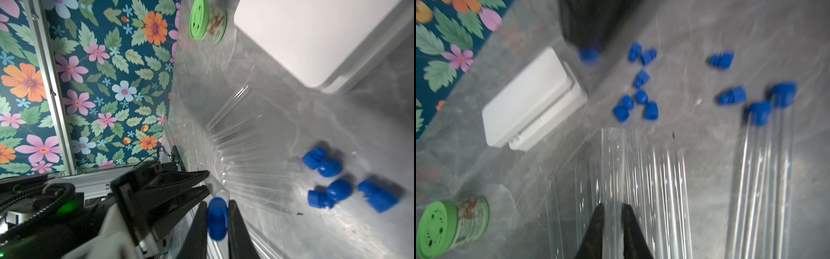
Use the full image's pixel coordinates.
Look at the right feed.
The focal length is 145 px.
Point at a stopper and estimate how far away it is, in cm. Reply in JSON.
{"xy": [759, 111], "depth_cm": 13.8}
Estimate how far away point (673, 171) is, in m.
0.163
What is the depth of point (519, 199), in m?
0.225
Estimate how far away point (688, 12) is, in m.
0.200
